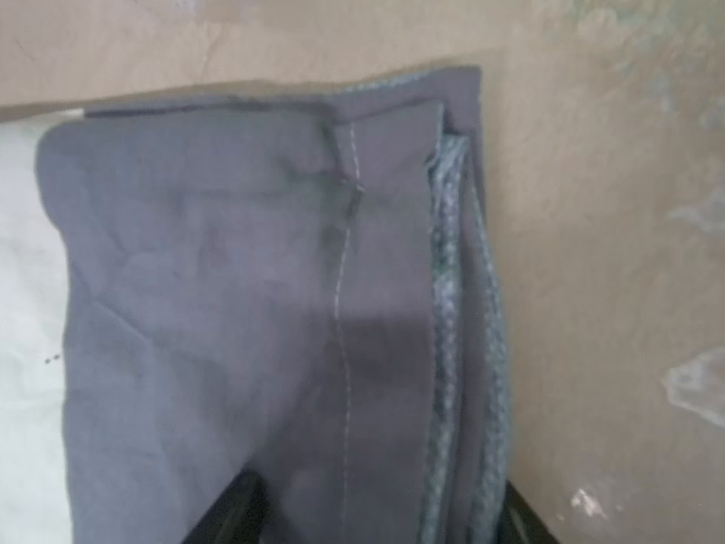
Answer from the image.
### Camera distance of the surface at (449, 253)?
88 millimetres.

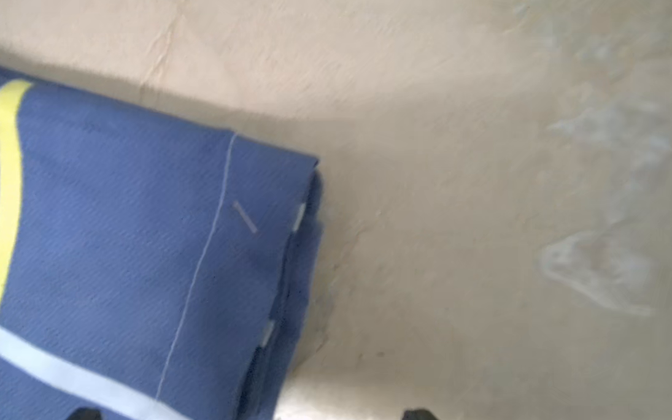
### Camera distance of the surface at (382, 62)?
142 millimetres.

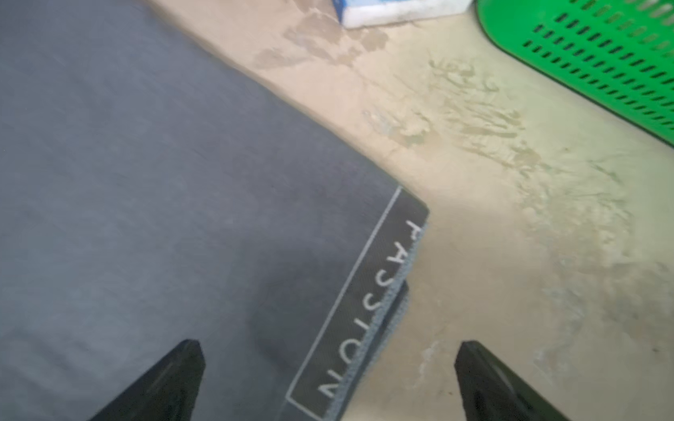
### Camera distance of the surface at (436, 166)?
178 millimetres.

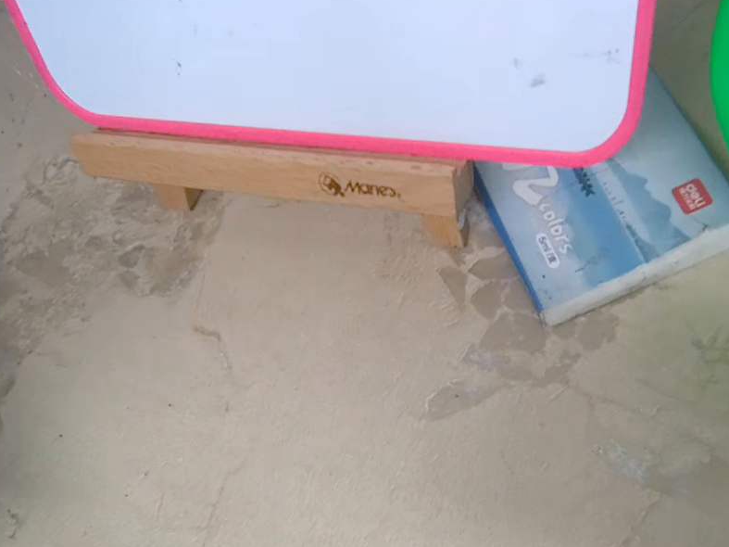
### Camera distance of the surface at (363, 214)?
343 millimetres.

